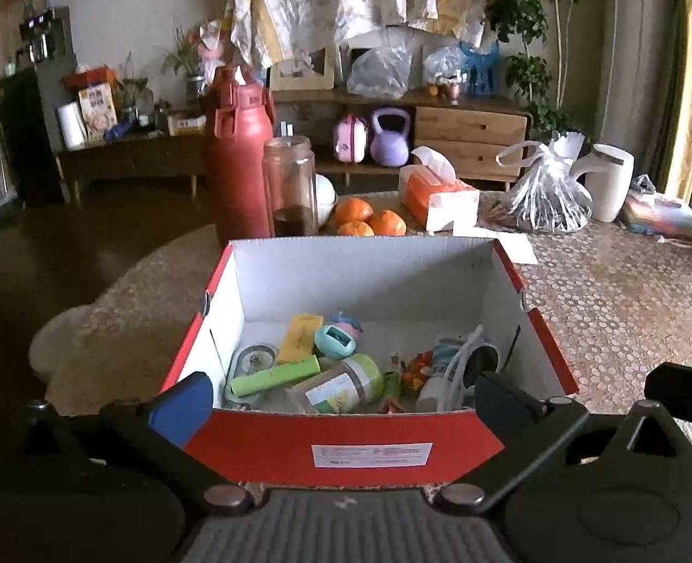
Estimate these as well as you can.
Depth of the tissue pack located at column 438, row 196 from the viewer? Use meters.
about 0.593 meters
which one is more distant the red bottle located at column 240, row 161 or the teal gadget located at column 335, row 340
the red bottle
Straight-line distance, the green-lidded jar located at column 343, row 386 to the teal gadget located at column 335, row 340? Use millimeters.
about 53 millimeters
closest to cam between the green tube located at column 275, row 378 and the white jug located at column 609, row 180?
the green tube
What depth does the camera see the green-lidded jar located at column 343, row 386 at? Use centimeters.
about 32.8 centimeters
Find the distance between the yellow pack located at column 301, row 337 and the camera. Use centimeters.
about 39.0 centimeters
